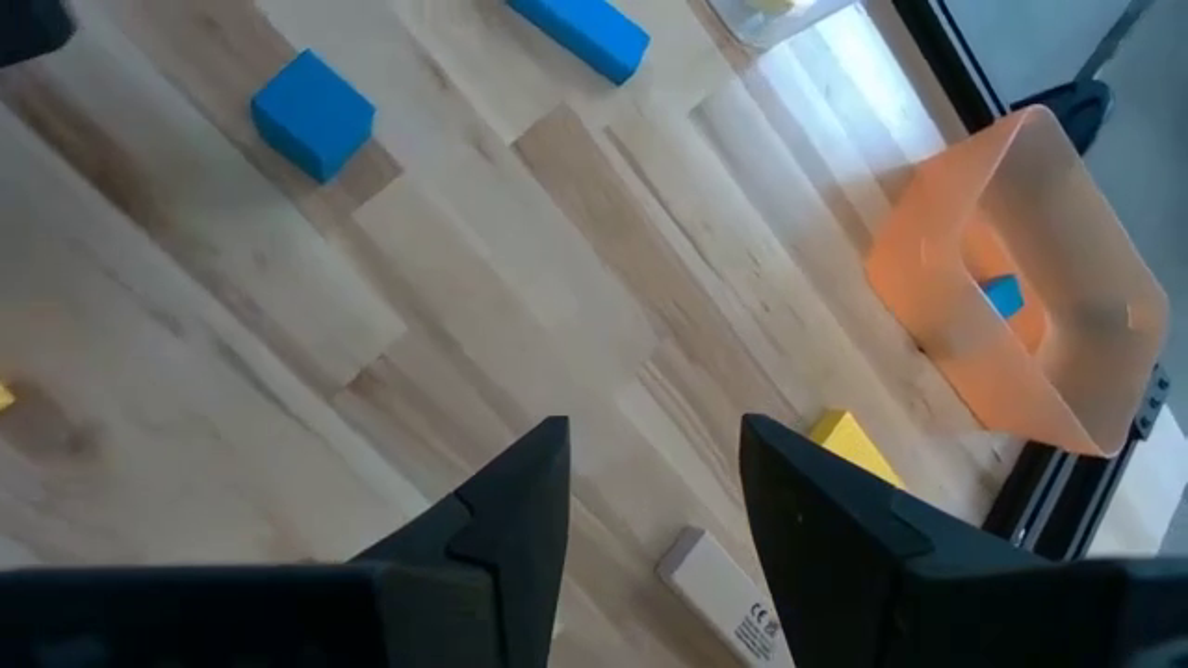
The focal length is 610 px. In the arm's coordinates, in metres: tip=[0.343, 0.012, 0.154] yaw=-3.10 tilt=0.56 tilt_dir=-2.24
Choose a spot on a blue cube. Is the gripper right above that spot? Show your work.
Blue cube: pixel (310, 112)
Where the gripper would land: (484, 398)
Gap right in the picture ≈ -0.071 m
Gap up in the picture ≈ 0.104 m
Picture right, in the arm's axes = (cos(yaw), sin(yaw)) = (cos(-3.10), sin(-3.10)) = (-0.999, -0.042)
Picture up, in the arm's axes = (-sin(yaw), cos(yaw)) = (0.042, -0.999)
Move = gap right × picture right + gap up × picture up = -0.071 × (-0.999, -0.042) + 0.104 × (0.042, -0.999) = (0.075, -0.101) m
Target = tip + move = (0.343, 0.012) + (0.075, -0.101) = (0.418, -0.089) m
Distance to move = √(0.075² + (-0.101)²) = 0.126 m
Lined up (within 0.02 m)? 0.126 ≥ 0.02, so no
